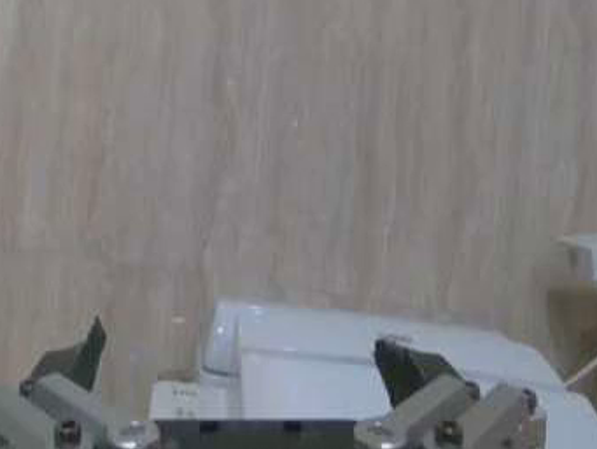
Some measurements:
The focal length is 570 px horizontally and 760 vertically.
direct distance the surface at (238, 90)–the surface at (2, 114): 35.1 cm.
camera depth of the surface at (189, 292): 82.4 cm.
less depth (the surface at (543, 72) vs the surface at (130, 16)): The surface at (130, 16).
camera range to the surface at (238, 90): 85.0 cm.
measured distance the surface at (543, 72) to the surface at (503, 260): 23.6 cm.
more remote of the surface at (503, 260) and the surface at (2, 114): The surface at (503, 260).
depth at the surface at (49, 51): 78.6 cm.
